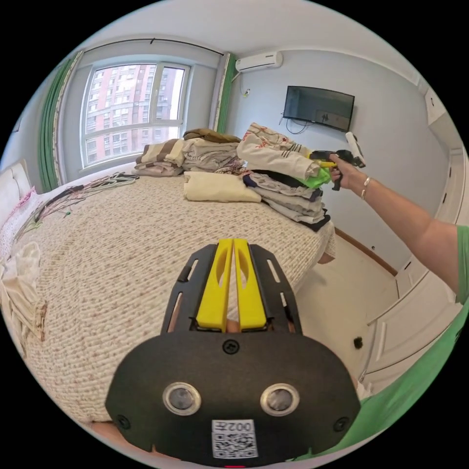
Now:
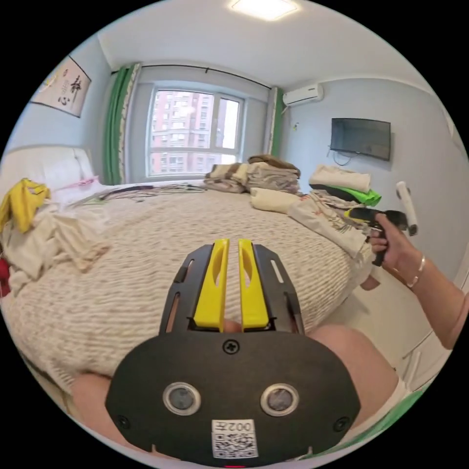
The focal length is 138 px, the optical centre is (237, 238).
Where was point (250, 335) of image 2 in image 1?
on the gripper
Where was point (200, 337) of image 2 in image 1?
on the gripper
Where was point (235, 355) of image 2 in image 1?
on the gripper
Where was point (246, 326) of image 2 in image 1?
on the gripper
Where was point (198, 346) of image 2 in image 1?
on the gripper
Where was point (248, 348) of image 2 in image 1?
on the gripper
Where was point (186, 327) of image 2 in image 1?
on the gripper
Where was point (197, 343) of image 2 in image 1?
on the gripper
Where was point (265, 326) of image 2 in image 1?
on the gripper
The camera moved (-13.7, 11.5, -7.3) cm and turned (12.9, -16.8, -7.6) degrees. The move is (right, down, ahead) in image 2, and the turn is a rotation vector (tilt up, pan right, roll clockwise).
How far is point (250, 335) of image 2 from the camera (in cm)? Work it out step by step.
Same point in image 1: it moves with the camera, so can't triangulate
Estimated depth ~ 5.0 cm
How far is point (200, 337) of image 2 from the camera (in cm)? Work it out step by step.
Same point in image 1: it moves with the camera, so can't triangulate
Estimated depth ~ 4.9 cm
